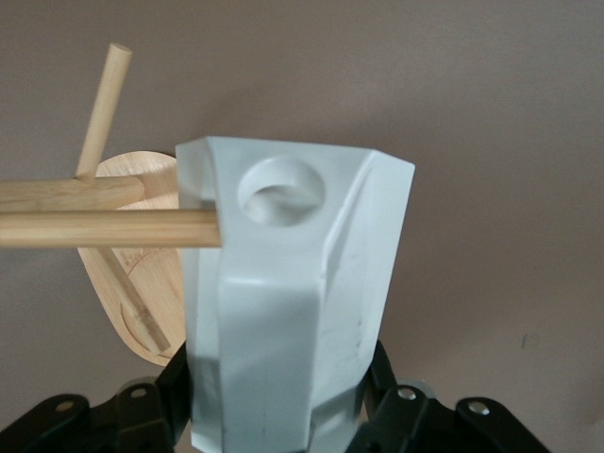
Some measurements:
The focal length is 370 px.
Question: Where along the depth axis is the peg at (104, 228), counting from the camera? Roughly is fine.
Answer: Depth: 9 cm.

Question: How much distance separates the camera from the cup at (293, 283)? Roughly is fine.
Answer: It's 9 cm away.

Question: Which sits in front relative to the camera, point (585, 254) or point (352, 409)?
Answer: Point (352, 409) is the nearer one.

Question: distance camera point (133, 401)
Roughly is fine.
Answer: 11 cm from the camera.

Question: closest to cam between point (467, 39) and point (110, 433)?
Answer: Pretty sure it's point (110, 433).

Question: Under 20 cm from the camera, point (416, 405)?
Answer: Yes.

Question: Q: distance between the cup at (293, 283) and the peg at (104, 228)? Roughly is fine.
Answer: Best guess: 5 cm.

